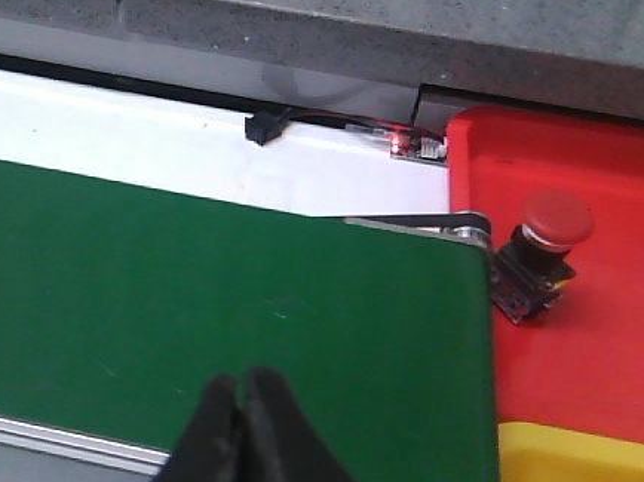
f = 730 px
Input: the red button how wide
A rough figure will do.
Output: Best guess: 3 cm.
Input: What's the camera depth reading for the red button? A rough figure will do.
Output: The depth is 39 cm.
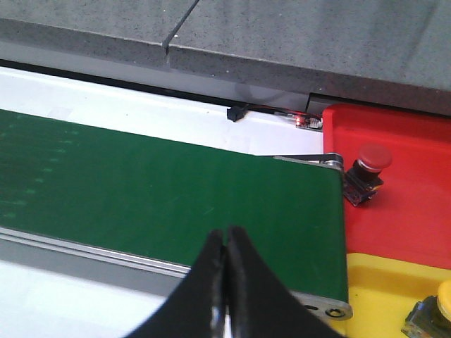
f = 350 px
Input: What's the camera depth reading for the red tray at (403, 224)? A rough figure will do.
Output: The depth is 42 cm.
